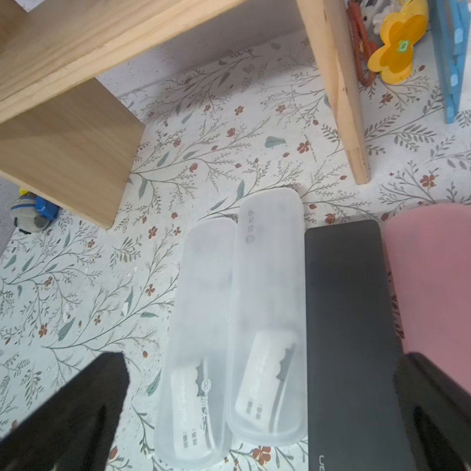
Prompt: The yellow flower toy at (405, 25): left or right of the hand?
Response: right

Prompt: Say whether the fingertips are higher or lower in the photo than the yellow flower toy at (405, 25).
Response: lower

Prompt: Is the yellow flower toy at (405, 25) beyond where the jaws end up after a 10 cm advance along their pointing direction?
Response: yes

